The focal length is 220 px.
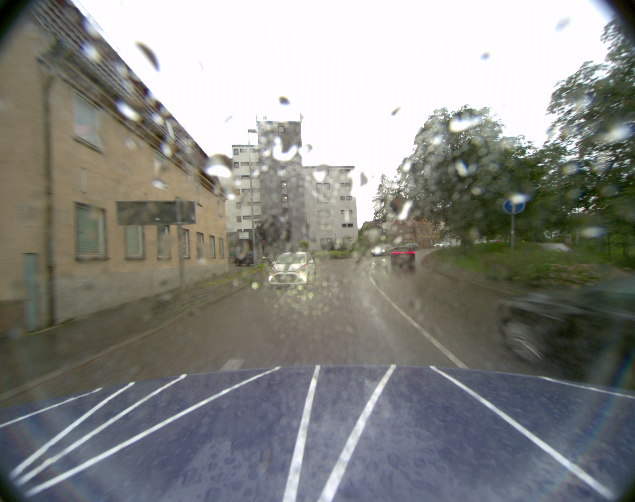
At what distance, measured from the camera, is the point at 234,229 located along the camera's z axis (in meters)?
45.2

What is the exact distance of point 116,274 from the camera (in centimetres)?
711

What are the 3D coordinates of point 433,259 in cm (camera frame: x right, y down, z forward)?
(938, 53, 1822)

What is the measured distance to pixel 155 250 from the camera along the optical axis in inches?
354

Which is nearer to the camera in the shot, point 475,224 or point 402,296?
point 402,296

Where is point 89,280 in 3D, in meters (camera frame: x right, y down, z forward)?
(-6.33, 0.73, 6.15)

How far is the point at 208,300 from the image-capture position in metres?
7.12

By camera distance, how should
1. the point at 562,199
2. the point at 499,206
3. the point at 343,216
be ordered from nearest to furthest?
the point at 562,199, the point at 499,206, the point at 343,216

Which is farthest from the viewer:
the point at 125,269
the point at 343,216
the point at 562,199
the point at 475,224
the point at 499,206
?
the point at 343,216

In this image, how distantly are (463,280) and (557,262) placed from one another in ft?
12.8

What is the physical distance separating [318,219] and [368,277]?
108ft

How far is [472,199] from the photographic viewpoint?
13.6 m

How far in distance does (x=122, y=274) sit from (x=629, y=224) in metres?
17.7

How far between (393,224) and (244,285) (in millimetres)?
54849

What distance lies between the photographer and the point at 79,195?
19.6 ft

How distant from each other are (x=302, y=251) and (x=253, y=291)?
31.1 metres

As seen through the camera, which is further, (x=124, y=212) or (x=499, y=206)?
(x=499, y=206)

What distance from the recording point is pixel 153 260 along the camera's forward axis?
8.88 m

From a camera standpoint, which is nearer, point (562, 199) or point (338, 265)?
point (562, 199)

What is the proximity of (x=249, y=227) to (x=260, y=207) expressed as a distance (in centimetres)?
474

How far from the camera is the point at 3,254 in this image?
16.0 feet

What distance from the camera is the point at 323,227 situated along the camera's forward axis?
45.4 metres

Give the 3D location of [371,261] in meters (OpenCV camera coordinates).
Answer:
(5.60, 0.81, 23.67)
